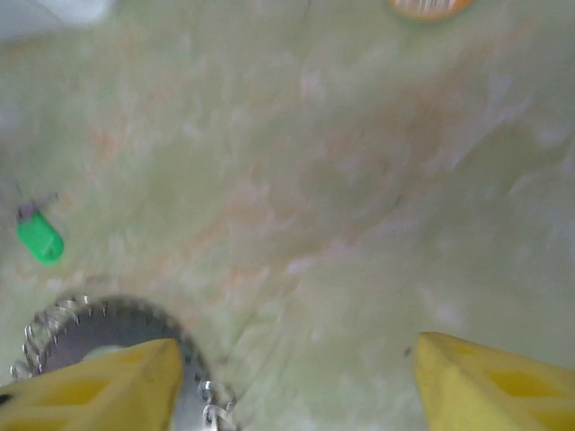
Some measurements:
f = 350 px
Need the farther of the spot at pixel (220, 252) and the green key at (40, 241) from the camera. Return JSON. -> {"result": "green key at (40, 241)"}
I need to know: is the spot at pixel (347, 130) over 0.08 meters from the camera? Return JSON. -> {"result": true}
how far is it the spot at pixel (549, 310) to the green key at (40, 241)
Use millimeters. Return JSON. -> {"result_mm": 304}
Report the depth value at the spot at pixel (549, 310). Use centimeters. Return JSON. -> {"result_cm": 14.9}
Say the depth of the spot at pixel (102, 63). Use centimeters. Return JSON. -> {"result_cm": 25.0}
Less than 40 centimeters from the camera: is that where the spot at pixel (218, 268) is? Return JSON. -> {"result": true}
